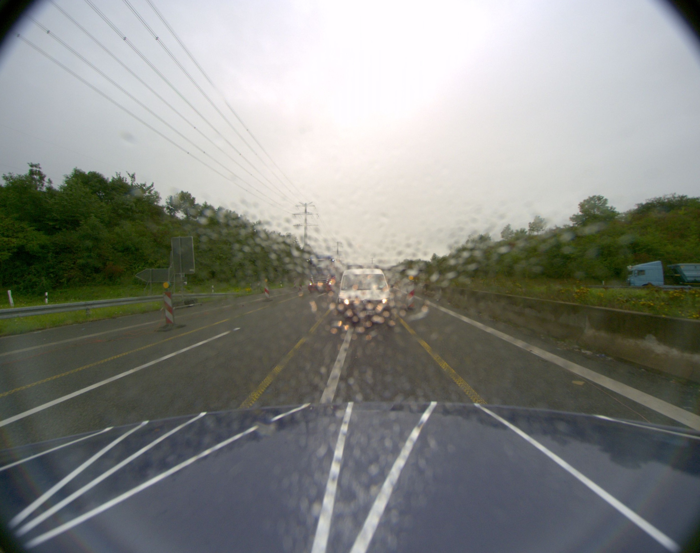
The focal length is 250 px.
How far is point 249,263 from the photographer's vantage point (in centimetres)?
4129

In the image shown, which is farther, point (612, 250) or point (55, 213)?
point (612, 250)

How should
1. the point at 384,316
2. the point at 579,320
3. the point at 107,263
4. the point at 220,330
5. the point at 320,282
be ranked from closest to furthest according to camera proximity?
the point at 579,320, the point at 384,316, the point at 220,330, the point at 320,282, the point at 107,263

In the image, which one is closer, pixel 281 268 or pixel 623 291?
pixel 623 291

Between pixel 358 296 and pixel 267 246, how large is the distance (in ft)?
182

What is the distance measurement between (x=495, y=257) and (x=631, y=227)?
24050mm

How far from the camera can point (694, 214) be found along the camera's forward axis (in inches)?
1755

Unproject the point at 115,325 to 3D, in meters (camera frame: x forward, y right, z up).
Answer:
(9.38, -9.01, -1.76)

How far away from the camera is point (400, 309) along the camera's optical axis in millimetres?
11508

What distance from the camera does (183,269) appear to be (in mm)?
13541

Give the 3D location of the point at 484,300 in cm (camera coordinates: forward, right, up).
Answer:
(908, 491, -78)

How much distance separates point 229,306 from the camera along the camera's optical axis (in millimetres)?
14893

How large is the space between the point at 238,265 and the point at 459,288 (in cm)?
3433

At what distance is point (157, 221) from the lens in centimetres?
3514

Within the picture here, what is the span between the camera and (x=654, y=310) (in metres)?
4.21

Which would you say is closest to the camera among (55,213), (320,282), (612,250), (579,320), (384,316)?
(579,320)

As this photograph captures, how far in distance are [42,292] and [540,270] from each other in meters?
69.7

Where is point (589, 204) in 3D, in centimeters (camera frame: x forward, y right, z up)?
(5609, 5439, 1701)

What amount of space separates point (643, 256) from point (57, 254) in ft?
250

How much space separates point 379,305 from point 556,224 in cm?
7544

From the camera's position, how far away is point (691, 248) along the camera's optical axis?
37881mm

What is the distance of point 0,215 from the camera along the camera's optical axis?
23.3 metres

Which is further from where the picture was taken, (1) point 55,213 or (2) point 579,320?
(1) point 55,213
